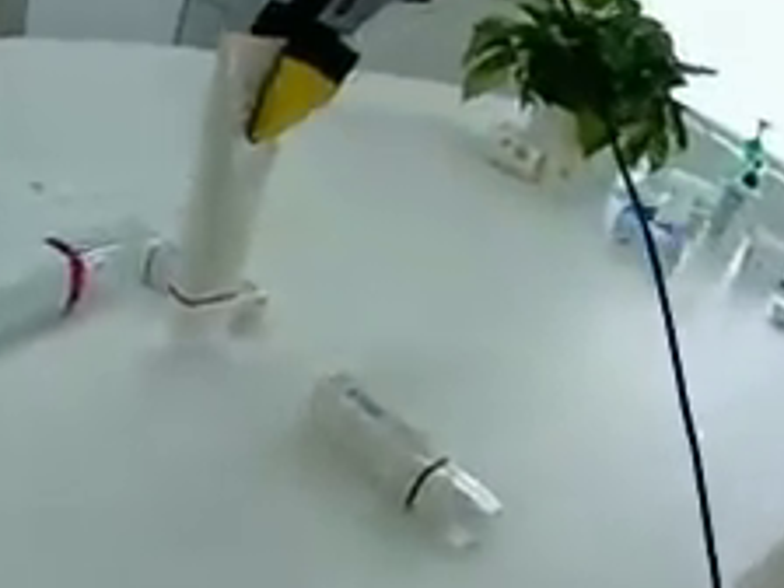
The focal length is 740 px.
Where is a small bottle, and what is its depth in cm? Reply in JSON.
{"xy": [397, 456], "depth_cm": 38.5}
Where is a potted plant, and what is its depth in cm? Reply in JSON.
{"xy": [558, 43], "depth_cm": 96.8}
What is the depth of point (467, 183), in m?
0.956
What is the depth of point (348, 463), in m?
0.407
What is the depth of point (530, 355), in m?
0.580
